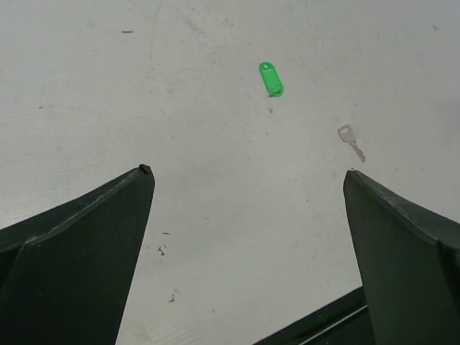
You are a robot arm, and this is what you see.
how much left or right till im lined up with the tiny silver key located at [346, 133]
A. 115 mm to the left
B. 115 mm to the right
B. 115 mm to the right
